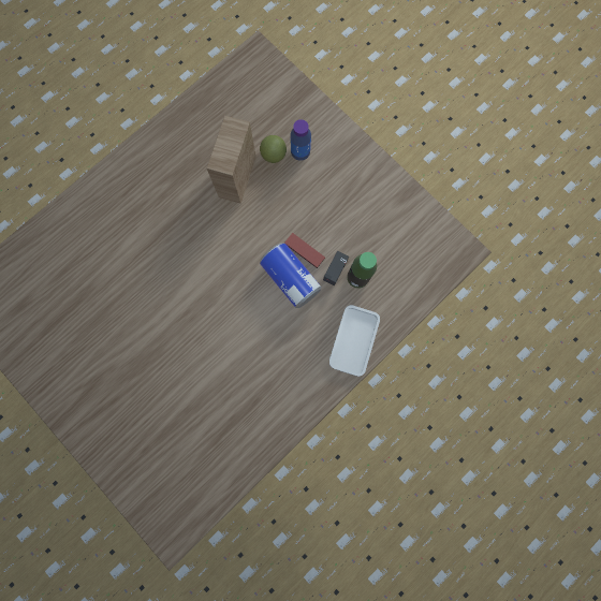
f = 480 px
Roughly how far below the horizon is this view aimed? Roughly 80°
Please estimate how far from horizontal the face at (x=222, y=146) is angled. Roughly 0°
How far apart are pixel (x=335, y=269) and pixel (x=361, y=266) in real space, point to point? Roughly 0.10 m
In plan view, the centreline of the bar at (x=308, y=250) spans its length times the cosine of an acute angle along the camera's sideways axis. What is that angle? Roughly 38°
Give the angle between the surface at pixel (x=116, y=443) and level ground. Roughly 0°
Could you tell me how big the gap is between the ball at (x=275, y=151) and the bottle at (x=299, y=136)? Roughly 0.01 m
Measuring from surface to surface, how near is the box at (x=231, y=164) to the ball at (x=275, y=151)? Roughly 0.01 m
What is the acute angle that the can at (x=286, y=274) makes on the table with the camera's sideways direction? Roughly 51°
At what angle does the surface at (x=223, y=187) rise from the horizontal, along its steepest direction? Roughly 90°
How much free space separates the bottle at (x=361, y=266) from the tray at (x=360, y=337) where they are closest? Roughly 0.04 m
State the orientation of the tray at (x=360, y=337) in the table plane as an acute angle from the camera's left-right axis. Roughly 72°
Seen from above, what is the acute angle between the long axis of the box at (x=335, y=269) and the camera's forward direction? Roughly 25°
